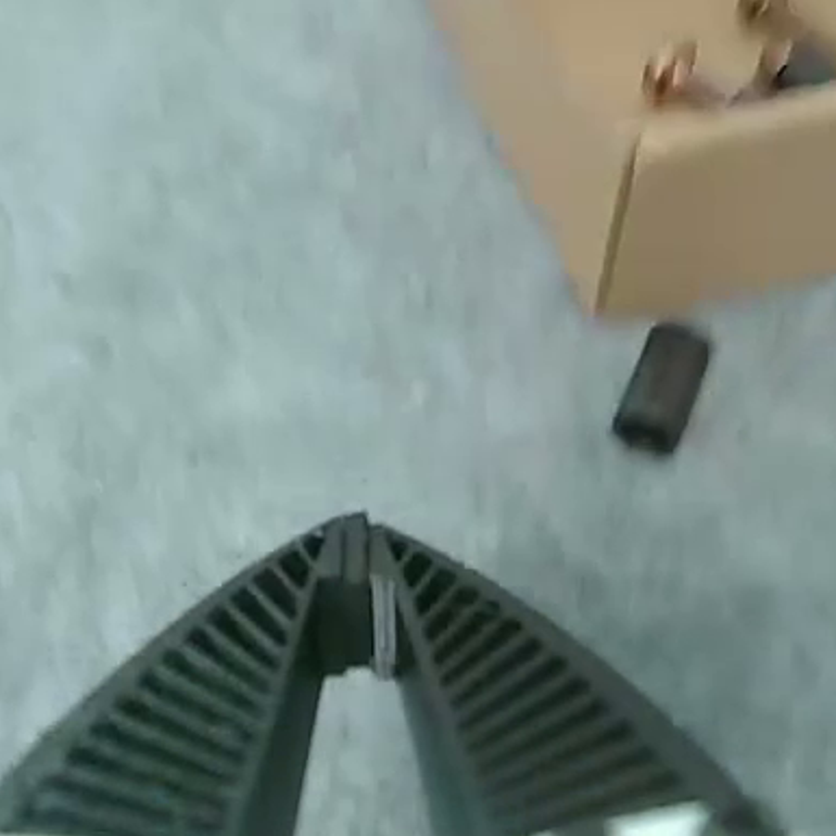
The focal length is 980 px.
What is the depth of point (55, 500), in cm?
25.3
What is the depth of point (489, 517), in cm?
25.1
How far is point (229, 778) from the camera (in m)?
0.083
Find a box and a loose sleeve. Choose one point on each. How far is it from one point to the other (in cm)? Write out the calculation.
Box: pixel (821, 185), depth ≈ 26.2 cm
Loose sleeve: pixel (663, 383), depth ≈ 25.8 cm
Difference across the image ≈ 6.8 cm
Depth difference = 26.2 - 25.8 = 0.4 cm
Total distance = √(difference across the image² + depth difference²) = √(6.8² + 0.4²) = 6.8 cm
